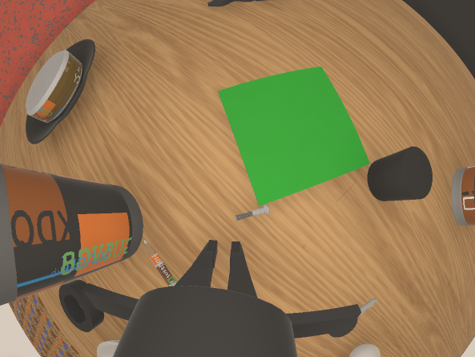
Input: Find: distance between gripper tips and the bolt.
Output: approximately 0.03m
Input: Is the roll of tape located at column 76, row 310 to the gripper's left or to its right?
Output: left
Input: Tell me how much farther the gripper must advance to line up with the tile.
Output: approximately 0.03m
Input: Does the can located at column 57, row 89 appear on the left or right relative to the tool tip?
Output: left
